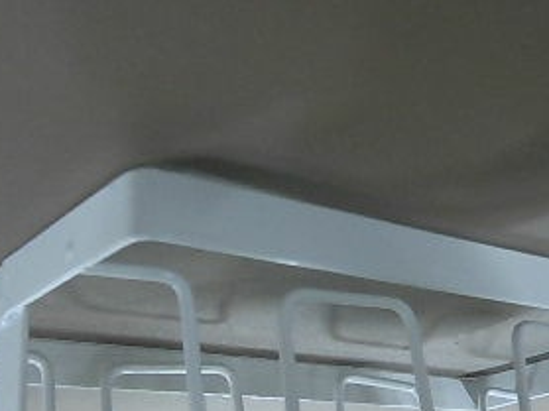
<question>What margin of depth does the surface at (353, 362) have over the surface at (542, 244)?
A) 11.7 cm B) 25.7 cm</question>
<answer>A</answer>
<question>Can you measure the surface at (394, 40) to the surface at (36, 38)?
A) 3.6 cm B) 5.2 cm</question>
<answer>B</answer>
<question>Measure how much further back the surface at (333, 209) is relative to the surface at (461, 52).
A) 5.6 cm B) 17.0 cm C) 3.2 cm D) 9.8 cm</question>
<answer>A</answer>
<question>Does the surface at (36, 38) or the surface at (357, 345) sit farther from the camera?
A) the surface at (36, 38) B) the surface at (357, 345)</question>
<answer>B</answer>
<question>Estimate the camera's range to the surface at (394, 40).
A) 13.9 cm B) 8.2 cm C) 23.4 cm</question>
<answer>A</answer>
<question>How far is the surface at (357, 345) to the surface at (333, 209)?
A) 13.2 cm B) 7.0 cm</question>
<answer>A</answer>
